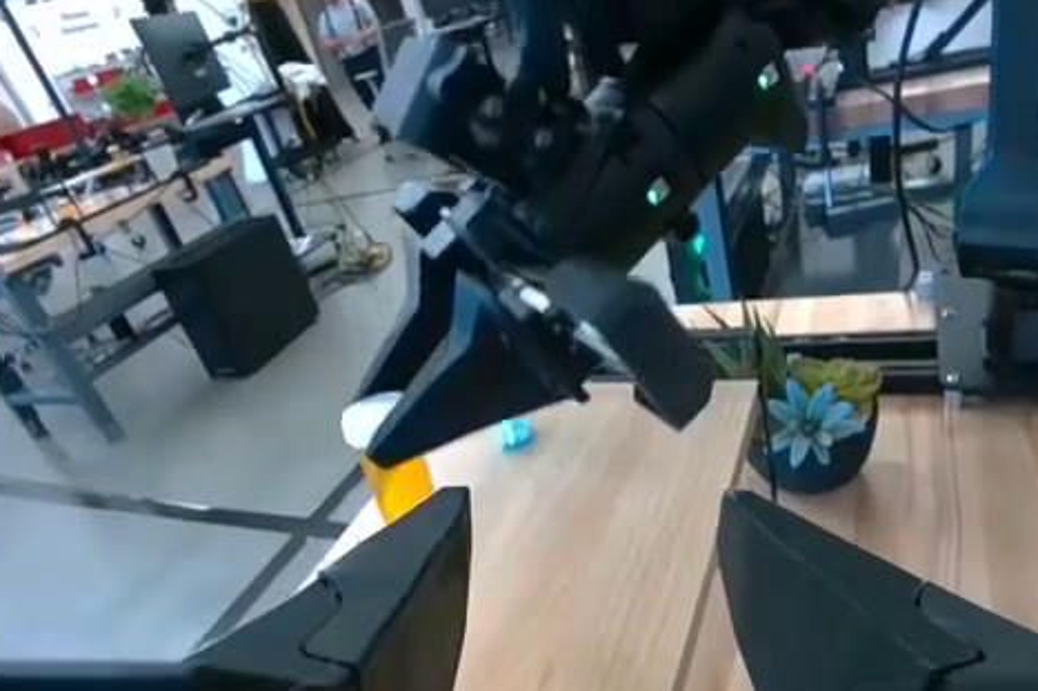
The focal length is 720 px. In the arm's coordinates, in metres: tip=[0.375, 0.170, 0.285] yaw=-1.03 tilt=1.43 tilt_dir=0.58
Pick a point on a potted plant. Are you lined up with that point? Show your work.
Potted plant: pixel (812, 445)
Going straight down, the gripper lands: below the image
Error right in the image ≈ 0.107 m
Error up in the image ≈ 0.309 m
Image right, in the arm's axes = (cos(yaw), sin(yaw)) = (cos(-1.03), sin(-1.03)) = (0.515, -0.857)
Image up, in the arm's axes = (-sin(yaw), cos(yaw)) = (0.857, 0.515)
Move = error right * image right + error up * image up = 0.107 * (0.515, -0.857) + 0.309 * (0.857, 0.515) = (0.320, 0.067) m
Target = tip + move = (0.375, 0.170) + (0.320, 0.067) = (0.695, 0.237) m
Length of the move = sqrt(0.320^2 + 0.067^2) = 0.327 m
Lined up (within 0.02 m)? 0.327 >= 0.02, so no
